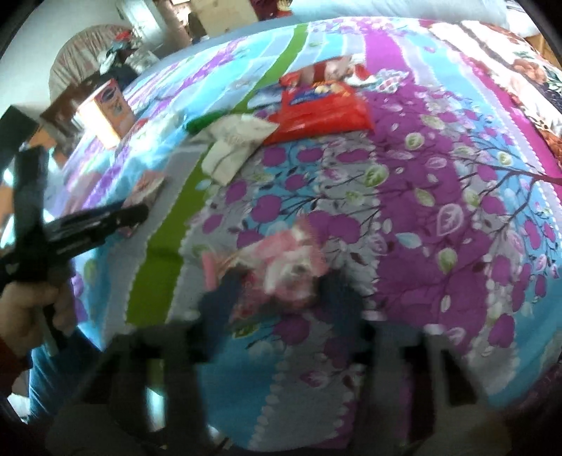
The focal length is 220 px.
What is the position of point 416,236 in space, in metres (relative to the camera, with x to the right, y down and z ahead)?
(0.103, 0.010, 0.136)

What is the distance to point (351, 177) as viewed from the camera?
0.578ft

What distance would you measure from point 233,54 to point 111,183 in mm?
494

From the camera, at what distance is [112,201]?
0.861 feet

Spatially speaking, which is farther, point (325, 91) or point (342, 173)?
point (325, 91)

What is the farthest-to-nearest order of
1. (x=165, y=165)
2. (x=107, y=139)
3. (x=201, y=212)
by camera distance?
(x=107, y=139)
(x=165, y=165)
(x=201, y=212)

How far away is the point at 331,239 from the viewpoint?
0.153 meters

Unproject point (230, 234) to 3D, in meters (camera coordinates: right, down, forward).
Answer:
(-0.038, 0.010, 0.177)

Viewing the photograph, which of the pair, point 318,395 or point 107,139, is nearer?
point 318,395

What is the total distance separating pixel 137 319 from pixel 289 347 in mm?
145

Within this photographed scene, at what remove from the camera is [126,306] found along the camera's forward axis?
0.168 meters

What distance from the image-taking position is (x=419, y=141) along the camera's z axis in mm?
177

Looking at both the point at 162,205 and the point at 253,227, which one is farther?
the point at 162,205

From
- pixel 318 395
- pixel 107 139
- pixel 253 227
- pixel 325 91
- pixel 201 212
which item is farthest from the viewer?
pixel 107 139

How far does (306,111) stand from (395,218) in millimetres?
151

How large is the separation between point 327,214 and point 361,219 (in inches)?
1.03

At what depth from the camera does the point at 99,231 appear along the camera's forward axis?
126mm

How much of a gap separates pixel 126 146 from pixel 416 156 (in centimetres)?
47.4

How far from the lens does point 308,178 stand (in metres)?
0.186

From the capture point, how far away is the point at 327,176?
182 mm

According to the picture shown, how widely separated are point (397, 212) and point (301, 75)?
0.237 m

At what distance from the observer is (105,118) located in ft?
0.979

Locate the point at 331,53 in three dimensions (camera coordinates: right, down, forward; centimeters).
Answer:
(11.5, -35.5, 33.8)
